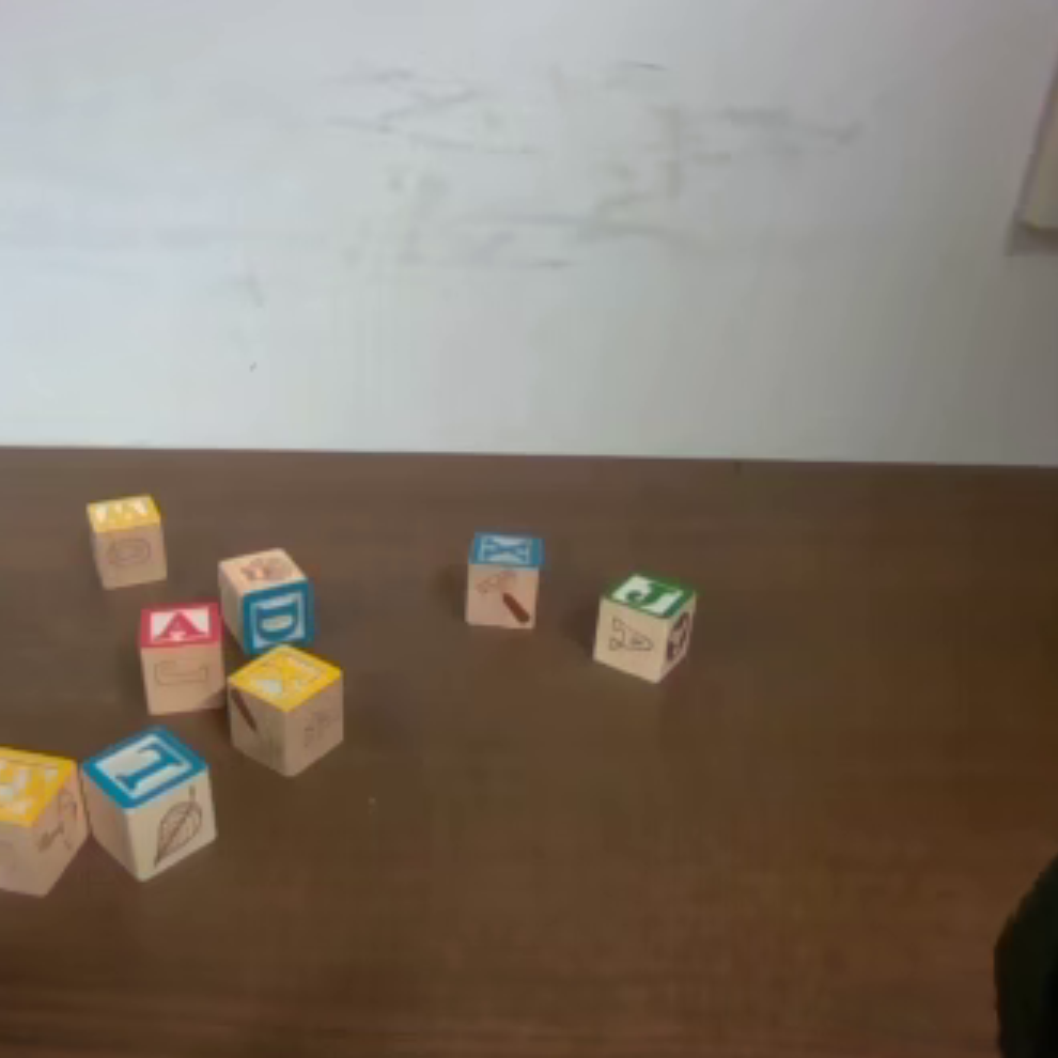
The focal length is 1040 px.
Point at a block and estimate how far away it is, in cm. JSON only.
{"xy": [14, 806], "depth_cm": 31.4}
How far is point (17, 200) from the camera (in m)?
0.57
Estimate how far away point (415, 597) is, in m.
0.49
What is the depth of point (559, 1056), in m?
0.28
